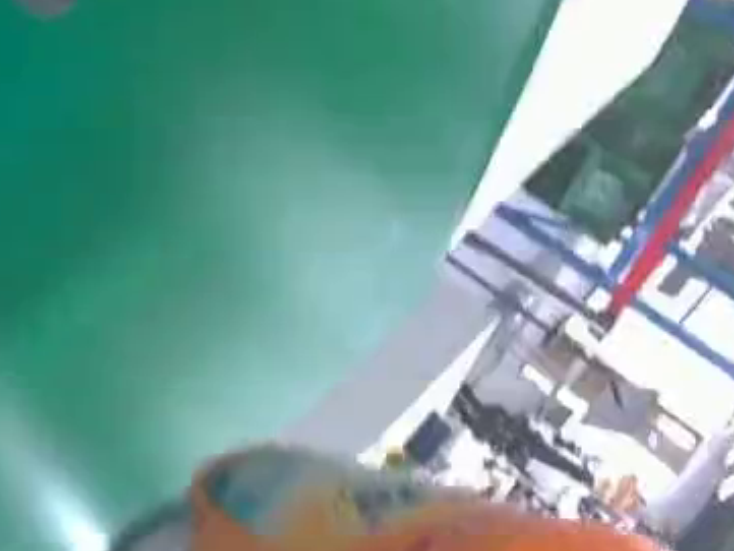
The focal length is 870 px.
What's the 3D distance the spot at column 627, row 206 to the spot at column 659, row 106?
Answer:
1 foot
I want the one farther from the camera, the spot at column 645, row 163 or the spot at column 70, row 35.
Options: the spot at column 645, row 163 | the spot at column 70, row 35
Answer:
the spot at column 645, row 163
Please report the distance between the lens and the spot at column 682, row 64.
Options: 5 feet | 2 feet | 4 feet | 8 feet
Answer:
8 feet
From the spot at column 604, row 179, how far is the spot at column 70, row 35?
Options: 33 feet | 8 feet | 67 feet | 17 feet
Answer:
8 feet
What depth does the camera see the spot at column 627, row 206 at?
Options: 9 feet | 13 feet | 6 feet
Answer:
9 feet
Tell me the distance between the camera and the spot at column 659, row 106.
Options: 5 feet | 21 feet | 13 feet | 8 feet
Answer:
8 feet
